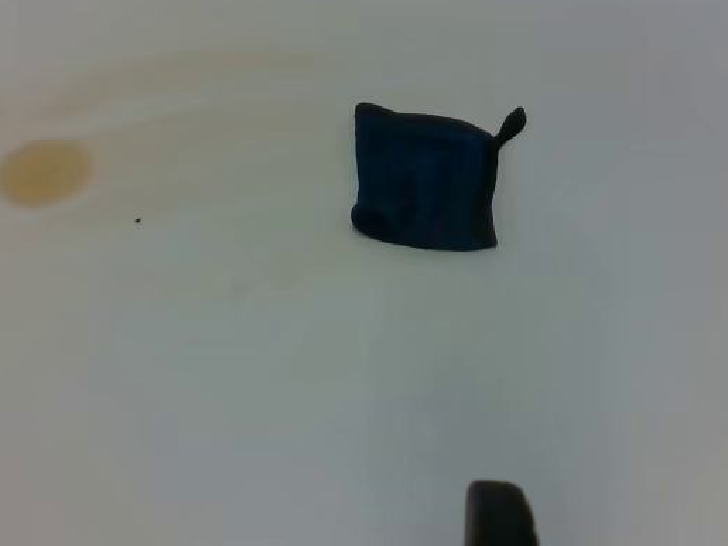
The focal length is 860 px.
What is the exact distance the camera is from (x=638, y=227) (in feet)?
1.938

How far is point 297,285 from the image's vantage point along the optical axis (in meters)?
0.562

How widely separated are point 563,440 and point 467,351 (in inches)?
3.09

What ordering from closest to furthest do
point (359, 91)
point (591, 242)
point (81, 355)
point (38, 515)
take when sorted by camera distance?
point (38, 515), point (81, 355), point (591, 242), point (359, 91)

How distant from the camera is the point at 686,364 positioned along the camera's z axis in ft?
1.740

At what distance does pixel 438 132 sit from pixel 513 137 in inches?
2.25

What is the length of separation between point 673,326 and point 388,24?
1.095 ft

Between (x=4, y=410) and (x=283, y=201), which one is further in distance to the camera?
(x=283, y=201)

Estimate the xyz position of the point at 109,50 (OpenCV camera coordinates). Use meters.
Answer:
(-0.201, -0.176, 0.688)

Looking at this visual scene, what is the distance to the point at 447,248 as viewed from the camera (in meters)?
0.578

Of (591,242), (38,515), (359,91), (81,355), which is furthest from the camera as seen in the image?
(359,91)

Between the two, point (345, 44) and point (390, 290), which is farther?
point (345, 44)

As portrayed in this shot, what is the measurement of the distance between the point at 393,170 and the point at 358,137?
0.042 meters

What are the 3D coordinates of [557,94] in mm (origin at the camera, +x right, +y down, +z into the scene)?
(146, -135, 662)

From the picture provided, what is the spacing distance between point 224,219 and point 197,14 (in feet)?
0.706

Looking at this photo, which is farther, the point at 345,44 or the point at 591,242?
the point at 345,44

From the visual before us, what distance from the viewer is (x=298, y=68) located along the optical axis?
2.223 feet

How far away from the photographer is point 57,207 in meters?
0.598

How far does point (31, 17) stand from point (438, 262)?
0.401m

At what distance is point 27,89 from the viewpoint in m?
0.662

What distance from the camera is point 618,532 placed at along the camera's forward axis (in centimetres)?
47.0

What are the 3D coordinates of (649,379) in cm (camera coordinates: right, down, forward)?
(17.3, 6.5, 52.4)

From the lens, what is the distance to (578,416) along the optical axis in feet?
1.671
